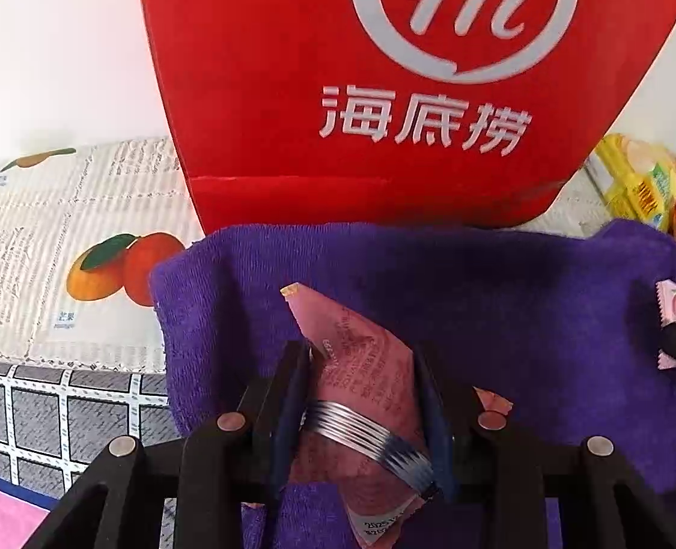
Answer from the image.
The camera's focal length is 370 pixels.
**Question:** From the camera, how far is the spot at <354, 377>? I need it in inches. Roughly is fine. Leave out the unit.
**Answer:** 4

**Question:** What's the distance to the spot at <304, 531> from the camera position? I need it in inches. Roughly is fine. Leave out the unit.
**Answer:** 5

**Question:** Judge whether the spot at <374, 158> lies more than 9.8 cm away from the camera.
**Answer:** Yes.

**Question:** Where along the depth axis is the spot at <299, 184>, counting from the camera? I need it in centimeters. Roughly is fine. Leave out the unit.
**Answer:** 18

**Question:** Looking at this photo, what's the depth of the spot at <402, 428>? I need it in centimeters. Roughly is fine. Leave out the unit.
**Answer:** 9

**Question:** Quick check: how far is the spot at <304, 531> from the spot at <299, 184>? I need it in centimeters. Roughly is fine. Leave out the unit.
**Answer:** 16

